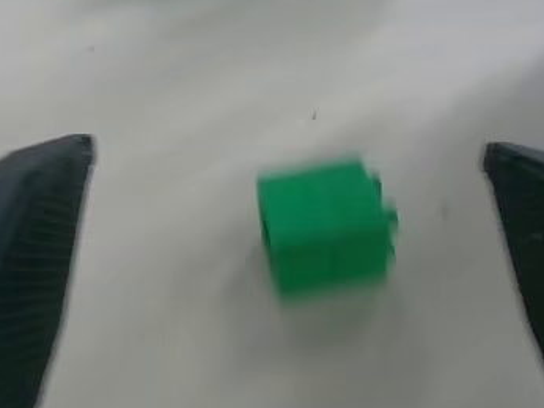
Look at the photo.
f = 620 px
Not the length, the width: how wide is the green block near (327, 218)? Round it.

0.04 metres.

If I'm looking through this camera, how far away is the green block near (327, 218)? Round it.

0.20 metres.

